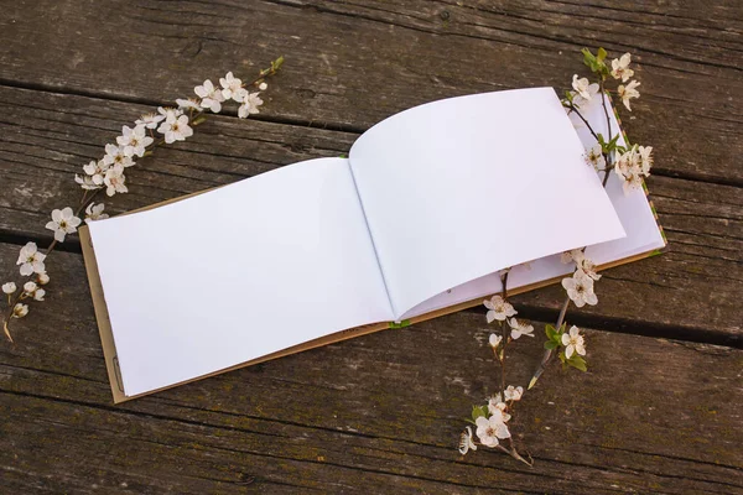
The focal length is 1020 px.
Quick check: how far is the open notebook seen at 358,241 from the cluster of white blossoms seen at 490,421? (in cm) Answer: 15.6 cm
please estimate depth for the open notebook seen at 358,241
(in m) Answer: 0.724 m
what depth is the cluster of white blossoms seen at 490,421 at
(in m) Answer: 0.701 m
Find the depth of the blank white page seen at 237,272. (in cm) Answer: 72.0 cm
